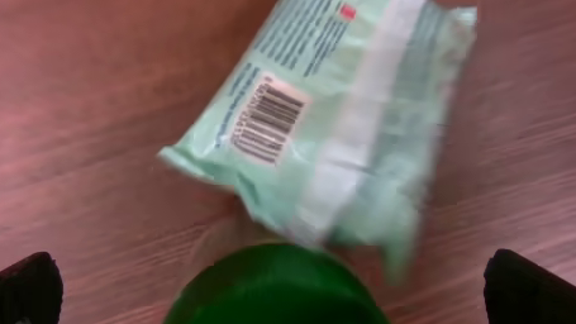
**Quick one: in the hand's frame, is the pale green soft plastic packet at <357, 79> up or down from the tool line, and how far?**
Up 0.023 metres.

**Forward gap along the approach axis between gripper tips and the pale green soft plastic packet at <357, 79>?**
About 0.073 metres.

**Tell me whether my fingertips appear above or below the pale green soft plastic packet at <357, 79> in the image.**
Below.

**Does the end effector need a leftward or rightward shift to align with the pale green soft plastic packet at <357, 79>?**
Right.

